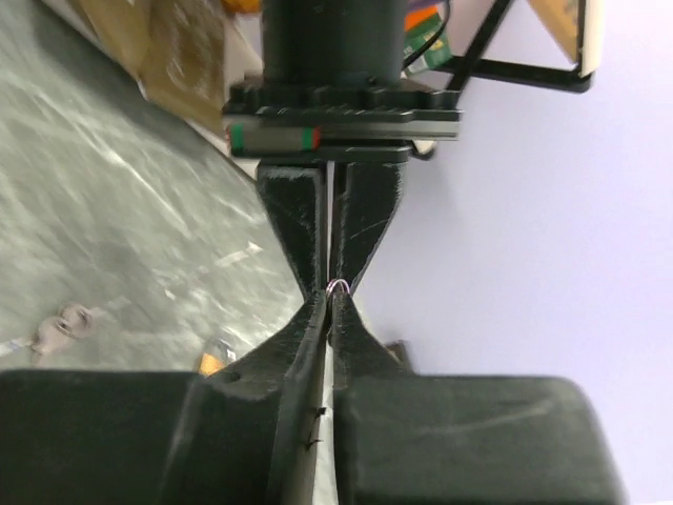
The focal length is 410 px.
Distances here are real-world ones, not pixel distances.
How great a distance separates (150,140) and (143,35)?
90mm

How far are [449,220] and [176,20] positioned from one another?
0.49 m

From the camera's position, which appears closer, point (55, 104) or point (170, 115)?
point (55, 104)

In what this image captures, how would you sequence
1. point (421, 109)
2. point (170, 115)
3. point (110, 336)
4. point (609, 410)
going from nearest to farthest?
point (421, 109) → point (110, 336) → point (170, 115) → point (609, 410)

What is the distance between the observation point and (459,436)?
31 millimetres

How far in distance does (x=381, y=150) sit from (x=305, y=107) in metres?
0.03

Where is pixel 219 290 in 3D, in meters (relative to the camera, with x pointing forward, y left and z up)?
(0.403, 0.122, -0.040)

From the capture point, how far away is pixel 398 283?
2.507 feet

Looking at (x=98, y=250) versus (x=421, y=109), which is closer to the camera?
(x=421, y=109)

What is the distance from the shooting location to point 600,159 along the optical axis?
0.62 meters

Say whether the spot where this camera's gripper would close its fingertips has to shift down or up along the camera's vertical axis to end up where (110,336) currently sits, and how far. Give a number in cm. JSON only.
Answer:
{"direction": "down", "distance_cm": 4.0}

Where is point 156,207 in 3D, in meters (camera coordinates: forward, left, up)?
(0.364, 0.166, 0.038)

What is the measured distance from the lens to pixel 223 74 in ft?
1.48

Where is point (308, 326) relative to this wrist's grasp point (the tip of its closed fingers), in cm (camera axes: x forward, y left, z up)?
(-4.2, 0.4, -0.1)

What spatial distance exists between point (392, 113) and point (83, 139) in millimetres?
286

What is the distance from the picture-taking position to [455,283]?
73.3cm

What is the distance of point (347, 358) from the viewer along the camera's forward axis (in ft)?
0.28

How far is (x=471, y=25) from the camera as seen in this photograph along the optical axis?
2.068 feet

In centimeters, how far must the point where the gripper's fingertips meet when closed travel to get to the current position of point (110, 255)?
22.6

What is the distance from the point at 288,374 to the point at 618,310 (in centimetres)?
74.2

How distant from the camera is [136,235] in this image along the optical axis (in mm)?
332

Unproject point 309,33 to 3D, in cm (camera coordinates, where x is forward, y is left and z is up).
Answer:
(14.1, 1.2, 7.4)

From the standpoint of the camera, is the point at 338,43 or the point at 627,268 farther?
the point at 627,268

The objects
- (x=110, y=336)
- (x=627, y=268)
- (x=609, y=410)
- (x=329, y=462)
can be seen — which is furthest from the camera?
(x=609, y=410)

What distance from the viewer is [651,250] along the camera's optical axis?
627mm

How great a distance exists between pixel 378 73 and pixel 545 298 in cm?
64.6

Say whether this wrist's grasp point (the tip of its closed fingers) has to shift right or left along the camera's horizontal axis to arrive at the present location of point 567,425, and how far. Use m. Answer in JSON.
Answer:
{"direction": "right", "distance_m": 0.022}
